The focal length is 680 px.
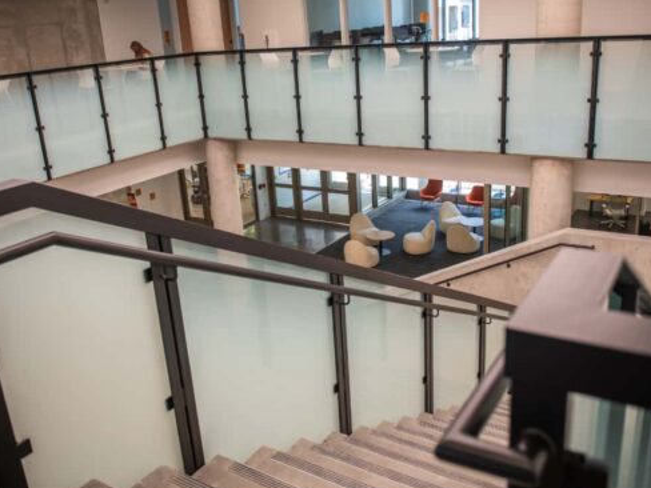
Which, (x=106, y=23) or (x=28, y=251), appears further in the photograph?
(x=106, y=23)

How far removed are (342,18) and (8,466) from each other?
13626 mm

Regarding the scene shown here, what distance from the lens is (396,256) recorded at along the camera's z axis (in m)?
15.7

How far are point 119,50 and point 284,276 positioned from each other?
1334cm

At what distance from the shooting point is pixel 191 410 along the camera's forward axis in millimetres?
2992

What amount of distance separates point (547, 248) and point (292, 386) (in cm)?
661

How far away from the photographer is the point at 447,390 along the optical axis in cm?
666

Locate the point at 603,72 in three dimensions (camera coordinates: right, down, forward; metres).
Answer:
(3.56, -2.19, 8.70)

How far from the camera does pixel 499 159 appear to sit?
1038 centimetres

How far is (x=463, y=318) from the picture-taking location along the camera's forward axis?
6.75 metres

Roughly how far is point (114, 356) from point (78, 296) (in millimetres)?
306

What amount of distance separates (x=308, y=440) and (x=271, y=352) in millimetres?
785

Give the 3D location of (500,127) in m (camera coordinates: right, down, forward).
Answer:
(2.49, -1.66, 9.65)

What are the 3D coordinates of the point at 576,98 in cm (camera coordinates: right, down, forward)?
(332, -193, 898)

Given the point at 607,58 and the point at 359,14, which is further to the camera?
the point at 359,14

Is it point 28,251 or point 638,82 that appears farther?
point 638,82

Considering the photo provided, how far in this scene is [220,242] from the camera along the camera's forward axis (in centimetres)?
283

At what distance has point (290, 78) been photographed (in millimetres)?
11211

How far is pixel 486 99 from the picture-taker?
31.6ft

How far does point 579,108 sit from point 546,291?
28.0 ft

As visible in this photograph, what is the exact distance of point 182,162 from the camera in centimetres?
1304

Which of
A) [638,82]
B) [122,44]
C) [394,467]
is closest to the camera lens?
[394,467]

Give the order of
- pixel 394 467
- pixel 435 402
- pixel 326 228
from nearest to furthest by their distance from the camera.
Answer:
pixel 394 467, pixel 435 402, pixel 326 228
